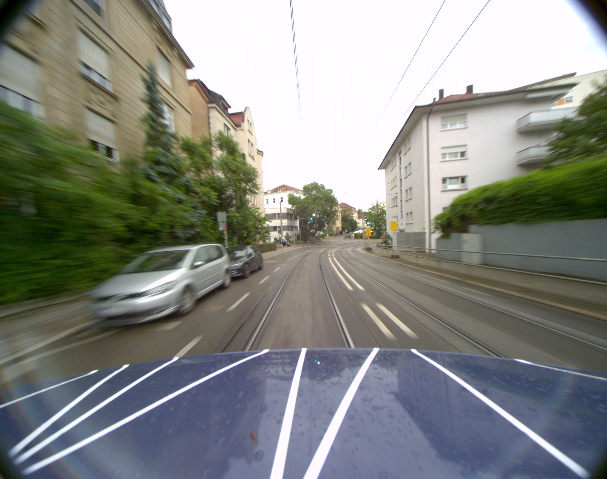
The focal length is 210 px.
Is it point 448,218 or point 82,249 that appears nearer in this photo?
point 82,249

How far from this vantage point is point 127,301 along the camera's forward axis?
3.99 m

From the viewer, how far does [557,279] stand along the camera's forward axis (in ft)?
22.2

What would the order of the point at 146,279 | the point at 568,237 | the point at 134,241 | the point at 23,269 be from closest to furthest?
the point at 146,279, the point at 23,269, the point at 568,237, the point at 134,241

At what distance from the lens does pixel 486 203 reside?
30.3ft

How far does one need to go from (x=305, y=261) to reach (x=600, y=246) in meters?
13.6

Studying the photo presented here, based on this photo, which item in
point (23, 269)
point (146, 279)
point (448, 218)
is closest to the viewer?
point (146, 279)

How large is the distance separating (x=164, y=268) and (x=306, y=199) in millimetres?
50561

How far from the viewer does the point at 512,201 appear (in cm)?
810

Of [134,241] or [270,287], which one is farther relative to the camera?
[134,241]

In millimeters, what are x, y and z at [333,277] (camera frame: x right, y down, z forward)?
(1270, 1595, 9430)

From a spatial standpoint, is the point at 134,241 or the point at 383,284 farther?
the point at 134,241

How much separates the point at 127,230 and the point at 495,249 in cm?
1530

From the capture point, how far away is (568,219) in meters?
6.48

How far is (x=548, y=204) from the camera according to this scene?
6926 mm

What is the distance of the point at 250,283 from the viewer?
8.74 meters

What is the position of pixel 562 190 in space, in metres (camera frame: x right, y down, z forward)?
(7.81, -1.57, 6.46)

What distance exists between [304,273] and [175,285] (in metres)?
6.72

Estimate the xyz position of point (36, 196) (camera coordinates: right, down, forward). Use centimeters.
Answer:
(-575, -98, 457)

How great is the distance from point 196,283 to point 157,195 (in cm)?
700

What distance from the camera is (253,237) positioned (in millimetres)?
27913

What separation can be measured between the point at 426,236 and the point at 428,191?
171 inches

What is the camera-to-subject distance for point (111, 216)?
6.86 m
